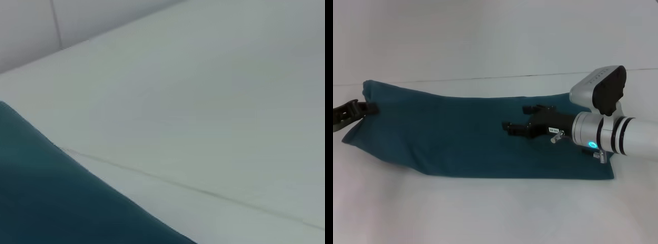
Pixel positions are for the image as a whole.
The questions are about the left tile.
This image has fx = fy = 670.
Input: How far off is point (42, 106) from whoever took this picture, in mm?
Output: It's 688 mm away.
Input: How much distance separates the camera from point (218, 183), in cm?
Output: Estimated at 48.4 cm.
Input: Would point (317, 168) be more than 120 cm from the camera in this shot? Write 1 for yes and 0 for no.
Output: 0
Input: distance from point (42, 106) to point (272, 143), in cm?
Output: 26.1 cm or so.
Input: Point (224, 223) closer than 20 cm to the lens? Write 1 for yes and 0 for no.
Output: 0
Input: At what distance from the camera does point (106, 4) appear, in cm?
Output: Looks like 92.4 cm.
